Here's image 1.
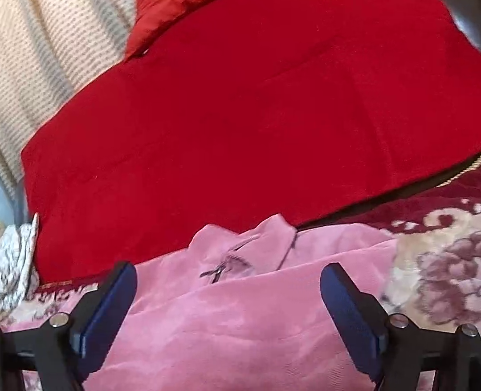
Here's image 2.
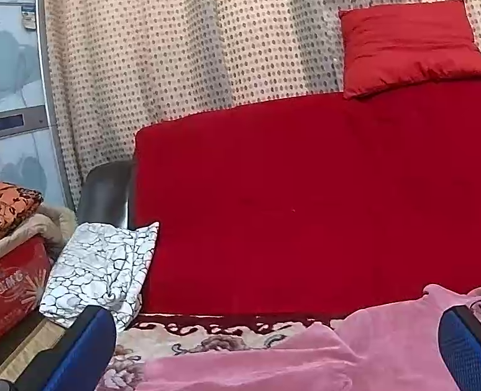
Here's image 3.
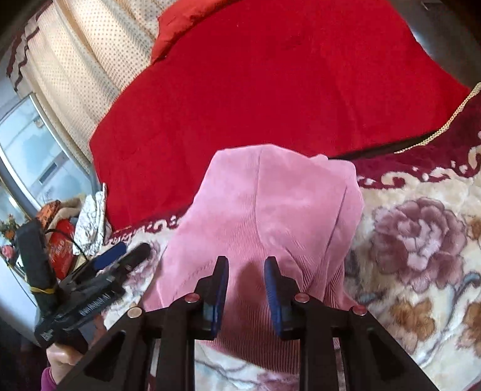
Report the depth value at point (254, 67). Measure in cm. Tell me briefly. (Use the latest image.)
Along the camera's viewing axis, point (254, 67) is 37.4cm out.
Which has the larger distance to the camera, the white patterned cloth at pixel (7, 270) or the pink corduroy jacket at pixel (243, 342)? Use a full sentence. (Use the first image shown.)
Comparing the white patterned cloth at pixel (7, 270) with the pink corduroy jacket at pixel (243, 342), the object at greater depth is the white patterned cloth.
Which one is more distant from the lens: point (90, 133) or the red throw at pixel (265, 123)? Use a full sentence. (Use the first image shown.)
Of point (90, 133) and the red throw at pixel (265, 123), the more distant from the viewpoint is point (90, 133).
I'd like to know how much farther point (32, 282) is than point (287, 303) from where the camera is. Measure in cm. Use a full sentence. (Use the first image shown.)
From the viewpoint, point (32, 282) is farther than point (287, 303) by approximately 38.8cm.
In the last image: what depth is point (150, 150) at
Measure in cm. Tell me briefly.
The distance from the camera to point (150, 150) is 57.1cm.
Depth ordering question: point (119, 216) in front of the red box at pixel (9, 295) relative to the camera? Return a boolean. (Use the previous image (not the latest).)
False
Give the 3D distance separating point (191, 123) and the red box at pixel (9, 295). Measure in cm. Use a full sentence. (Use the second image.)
The straight-line distance between point (191, 123) and the red box at pixel (9, 295) is 68.9cm.
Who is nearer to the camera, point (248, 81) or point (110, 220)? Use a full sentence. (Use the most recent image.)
In the comparison between point (248, 81) and point (110, 220), the closer to the camera is point (248, 81).
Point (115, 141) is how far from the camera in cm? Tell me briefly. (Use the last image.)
Point (115, 141) lies at roughly 68.1cm from the camera.
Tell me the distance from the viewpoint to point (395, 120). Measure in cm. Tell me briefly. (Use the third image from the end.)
From the lens, point (395, 120) is about 36.5cm away.
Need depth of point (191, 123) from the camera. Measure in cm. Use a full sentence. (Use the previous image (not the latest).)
The distance from the camera to point (191, 123) comes out to 110.2cm.
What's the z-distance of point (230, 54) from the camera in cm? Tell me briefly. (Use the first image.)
The z-distance from the camera to point (230, 54) is 49.3cm.
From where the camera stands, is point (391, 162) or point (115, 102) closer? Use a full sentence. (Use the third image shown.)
Measured from the camera, the closer of point (391, 162) and point (115, 102) is point (391, 162).
